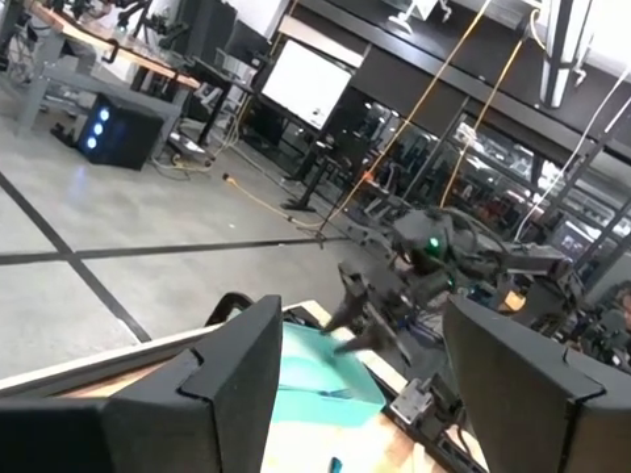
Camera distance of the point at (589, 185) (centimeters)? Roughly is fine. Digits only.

390

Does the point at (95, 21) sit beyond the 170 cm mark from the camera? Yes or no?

yes

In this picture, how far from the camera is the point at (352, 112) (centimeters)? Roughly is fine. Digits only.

468

